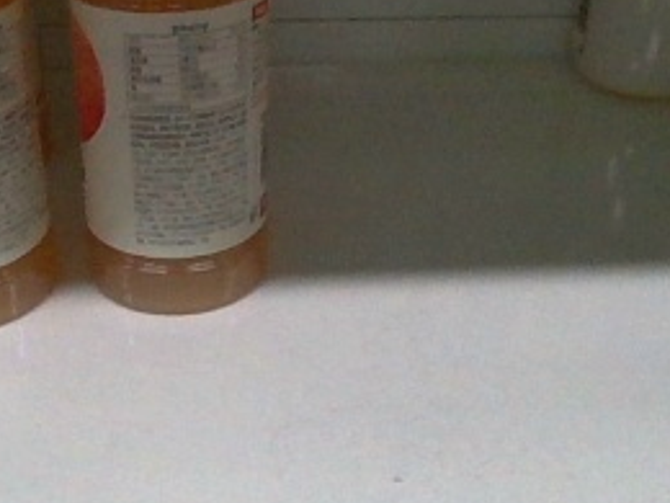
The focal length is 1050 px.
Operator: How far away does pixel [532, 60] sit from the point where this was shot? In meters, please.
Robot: Approximately 0.541m
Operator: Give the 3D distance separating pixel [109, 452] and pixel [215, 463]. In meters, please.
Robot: Approximately 0.030m
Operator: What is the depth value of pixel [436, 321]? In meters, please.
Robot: Approximately 0.351m
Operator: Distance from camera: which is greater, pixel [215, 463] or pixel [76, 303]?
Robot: Pixel [76, 303]
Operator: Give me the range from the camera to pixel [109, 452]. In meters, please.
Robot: Approximately 0.289m
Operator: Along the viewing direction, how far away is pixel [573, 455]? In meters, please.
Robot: Approximately 0.297m
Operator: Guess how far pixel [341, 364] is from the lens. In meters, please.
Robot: Approximately 0.327m
